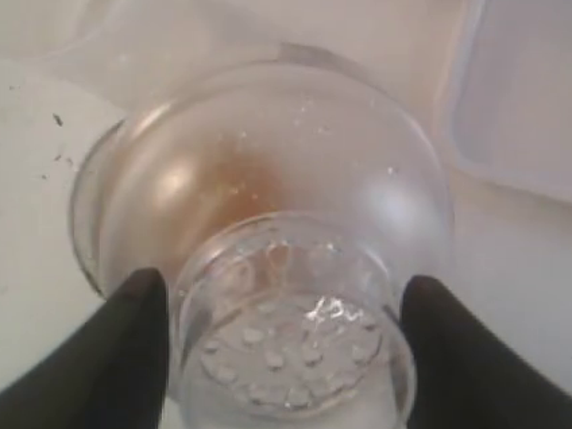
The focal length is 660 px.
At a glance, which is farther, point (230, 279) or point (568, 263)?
point (568, 263)

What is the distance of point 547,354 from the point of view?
14.58 inches

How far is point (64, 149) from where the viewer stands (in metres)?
0.411

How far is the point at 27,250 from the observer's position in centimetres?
41.1

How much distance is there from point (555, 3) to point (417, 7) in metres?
0.076

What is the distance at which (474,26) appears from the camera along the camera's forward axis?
372 mm

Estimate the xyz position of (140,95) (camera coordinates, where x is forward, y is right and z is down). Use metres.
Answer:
(0.404, -0.089, -0.073)

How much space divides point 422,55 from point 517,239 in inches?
4.59

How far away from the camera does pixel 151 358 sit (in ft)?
0.353

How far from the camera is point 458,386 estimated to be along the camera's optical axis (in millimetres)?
90

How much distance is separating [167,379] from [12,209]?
12.93 inches

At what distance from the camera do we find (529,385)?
85 mm

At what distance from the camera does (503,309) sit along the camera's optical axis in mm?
374

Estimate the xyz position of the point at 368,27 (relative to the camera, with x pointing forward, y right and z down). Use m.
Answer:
(0.388, 0.049, -0.111)

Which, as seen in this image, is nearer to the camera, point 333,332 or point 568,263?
point 333,332

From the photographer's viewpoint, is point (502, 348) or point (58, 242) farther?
point (58, 242)

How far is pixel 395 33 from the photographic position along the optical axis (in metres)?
0.386

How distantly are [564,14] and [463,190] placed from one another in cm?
11.5

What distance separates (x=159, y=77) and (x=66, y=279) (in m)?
0.135

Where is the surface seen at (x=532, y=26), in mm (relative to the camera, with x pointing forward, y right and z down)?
(374, 139, -107)

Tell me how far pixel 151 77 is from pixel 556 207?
9.74 inches
